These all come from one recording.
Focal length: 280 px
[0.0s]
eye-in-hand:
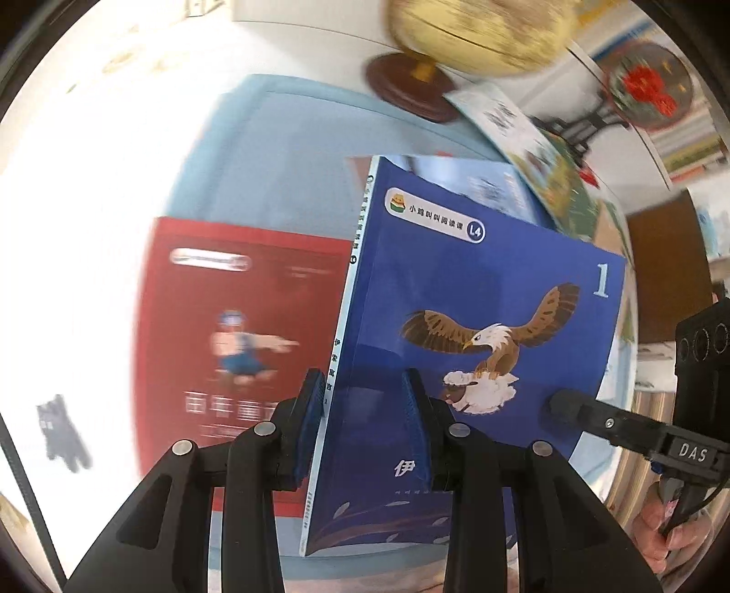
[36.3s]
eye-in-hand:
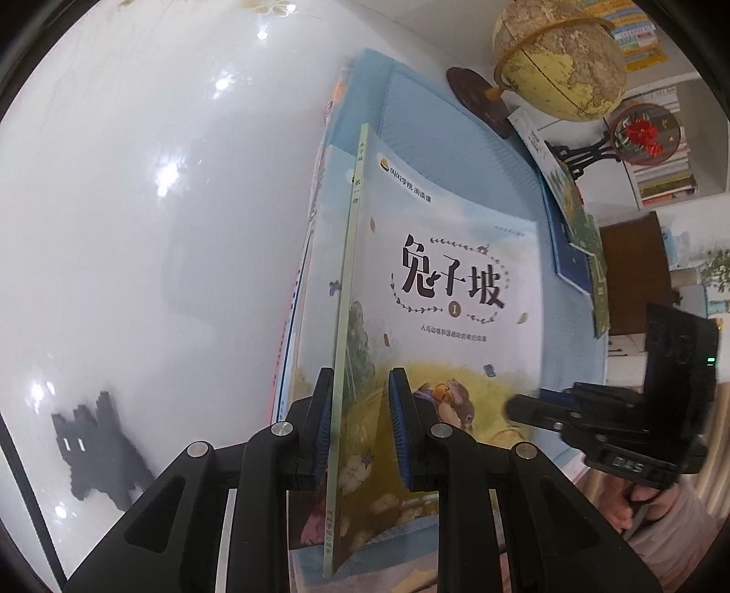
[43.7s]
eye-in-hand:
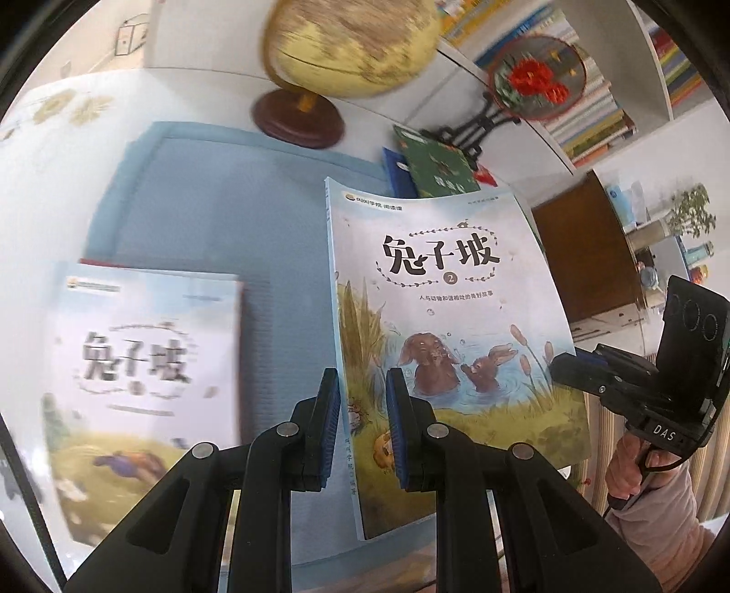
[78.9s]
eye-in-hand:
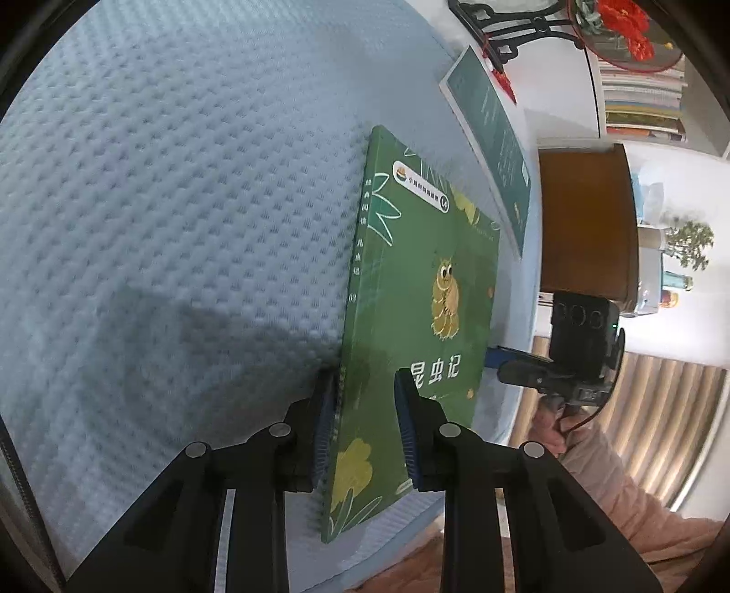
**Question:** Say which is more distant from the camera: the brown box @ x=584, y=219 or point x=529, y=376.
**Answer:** brown box @ x=584, y=219

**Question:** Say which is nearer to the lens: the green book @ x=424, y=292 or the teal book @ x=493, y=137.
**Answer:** green book

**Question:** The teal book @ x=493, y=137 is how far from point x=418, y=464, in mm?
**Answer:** 281

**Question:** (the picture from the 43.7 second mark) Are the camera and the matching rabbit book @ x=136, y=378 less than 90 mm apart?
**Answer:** no

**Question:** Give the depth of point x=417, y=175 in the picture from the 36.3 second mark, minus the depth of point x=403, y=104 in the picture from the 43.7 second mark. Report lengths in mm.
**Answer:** -190

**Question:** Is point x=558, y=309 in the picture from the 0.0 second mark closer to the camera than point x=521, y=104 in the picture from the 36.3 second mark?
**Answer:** yes

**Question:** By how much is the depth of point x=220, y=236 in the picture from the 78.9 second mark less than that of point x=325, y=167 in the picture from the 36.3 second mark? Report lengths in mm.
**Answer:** 87

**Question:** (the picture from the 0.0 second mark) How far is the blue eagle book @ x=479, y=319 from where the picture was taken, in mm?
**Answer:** 124

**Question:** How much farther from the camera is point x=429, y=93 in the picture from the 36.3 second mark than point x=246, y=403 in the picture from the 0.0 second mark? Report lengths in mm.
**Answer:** 59

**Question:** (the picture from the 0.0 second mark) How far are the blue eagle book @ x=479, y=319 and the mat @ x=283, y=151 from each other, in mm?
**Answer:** 191

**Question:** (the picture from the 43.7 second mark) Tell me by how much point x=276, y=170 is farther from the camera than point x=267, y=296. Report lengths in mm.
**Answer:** 38

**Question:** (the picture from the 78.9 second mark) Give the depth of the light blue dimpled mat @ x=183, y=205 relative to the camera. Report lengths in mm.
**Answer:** 61

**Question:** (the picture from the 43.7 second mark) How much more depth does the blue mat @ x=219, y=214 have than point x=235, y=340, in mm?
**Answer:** 49

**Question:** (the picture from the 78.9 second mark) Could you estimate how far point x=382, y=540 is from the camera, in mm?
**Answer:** 158

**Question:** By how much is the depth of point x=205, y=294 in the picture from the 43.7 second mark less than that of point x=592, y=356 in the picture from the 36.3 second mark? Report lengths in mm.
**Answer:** 237

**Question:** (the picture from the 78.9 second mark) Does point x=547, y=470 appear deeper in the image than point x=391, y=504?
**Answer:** no

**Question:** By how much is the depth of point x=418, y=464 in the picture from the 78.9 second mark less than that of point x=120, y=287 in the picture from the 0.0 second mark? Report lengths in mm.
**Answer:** 84

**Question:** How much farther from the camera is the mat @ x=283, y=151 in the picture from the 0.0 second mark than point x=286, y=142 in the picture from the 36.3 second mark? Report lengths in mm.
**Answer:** 36

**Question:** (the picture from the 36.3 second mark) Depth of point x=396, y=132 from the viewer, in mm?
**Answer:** 193

